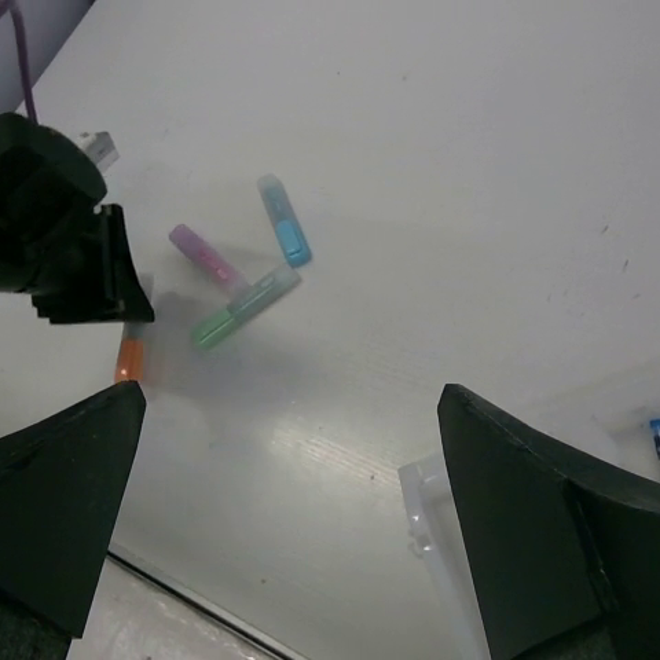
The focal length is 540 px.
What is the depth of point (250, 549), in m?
0.43
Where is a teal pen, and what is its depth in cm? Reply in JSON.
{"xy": [277, 282], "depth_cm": 51.6}
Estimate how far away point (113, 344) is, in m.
0.56
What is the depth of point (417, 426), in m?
0.43
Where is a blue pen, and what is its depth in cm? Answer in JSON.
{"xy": [292, 241], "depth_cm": 52.3}
